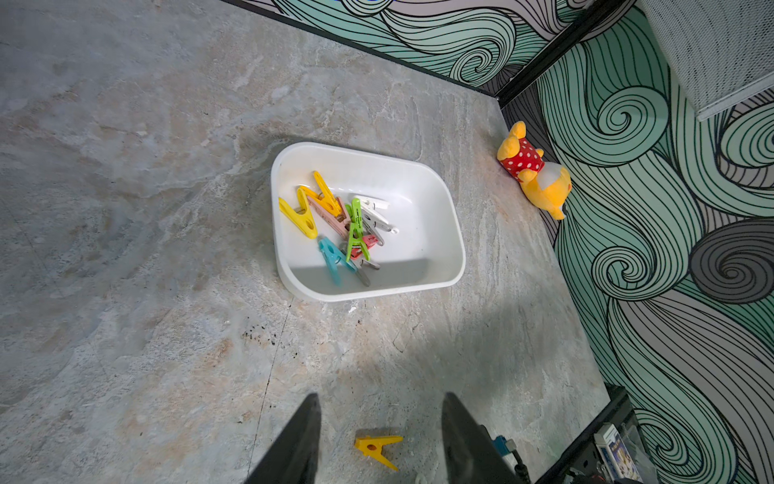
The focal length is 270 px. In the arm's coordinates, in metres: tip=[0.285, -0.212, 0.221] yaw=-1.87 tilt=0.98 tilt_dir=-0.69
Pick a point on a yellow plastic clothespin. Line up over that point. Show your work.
Yellow plastic clothespin: pixel (326, 200)
Spot straight below the gripper: (273, 383)
Offset right in the image: about 0.032 m
Offset up in the image: about 0.200 m
Image right, in the arm's axes = (cos(yaw), sin(yaw)) = (cos(-1.87), sin(-1.87)) = (-0.295, -0.956)
Image up, in the arm's axes = (-sin(yaw), cos(yaw)) = (0.956, -0.295)
Move = offset right * image right + offset up * image up = 0.032 * (-0.295, -0.956) + 0.200 * (0.956, -0.295) = (0.182, -0.090) m
New position = tip + move = (0.285, -0.212) + (0.182, -0.090) = (0.467, -0.302) m
Length of the move = sqrt(0.182^2 + (-0.090)^2) = 0.203 m
Lined up before moving (within 0.02 m)? 0.203 >= 0.02, so no
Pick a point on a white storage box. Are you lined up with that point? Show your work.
White storage box: pixel (420, 256)
Spot straight below the gripper: (273, 383)
Offset right in the image: about 0.188 m
Offset up in the image: about 0.163 m
Image right, in the arm's axes = (cos(yaw), sin(yaw)) = (cos(-1.87), sin(-1.87)) = (-0.295, -0.956)
Image up, in the arm's axes = (-sin(yaw), cos(yaw)) = (0.956, -0.295)
Move = offset right * image right + offset up * image up = 0.188 * (-0.295, -0.956) + 0.163 * (0.956, -0.295) = (0.100, -0.228) m
New position = tip + move = (0.285, -0.212) + (0.100, -0.228) = (0.385, -0.440) m
Length of the move = sqrt(0.100^2 + (-0.228)^2) = 0.249 m
Lined up (within 0.02 m)? 0.249 >= 0.02, so no
